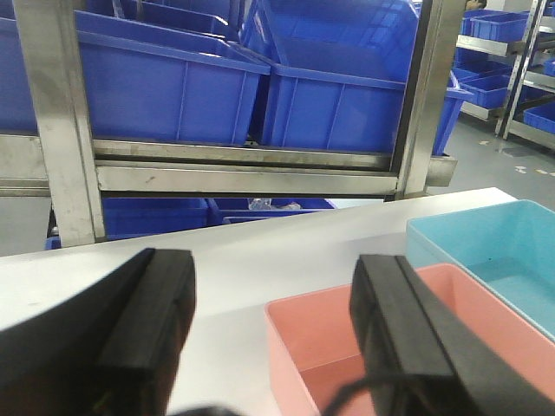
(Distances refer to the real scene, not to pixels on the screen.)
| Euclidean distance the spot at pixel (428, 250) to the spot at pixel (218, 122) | 41.6 cm |
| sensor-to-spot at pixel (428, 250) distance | 55.3 cm |
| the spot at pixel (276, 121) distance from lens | 81.2 cm |
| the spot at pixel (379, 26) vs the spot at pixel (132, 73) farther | the spot at pixel (379, 26) |
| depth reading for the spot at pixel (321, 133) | 85.8 cm |
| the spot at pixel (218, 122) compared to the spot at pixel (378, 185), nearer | the spot at pixel (218, 122) |
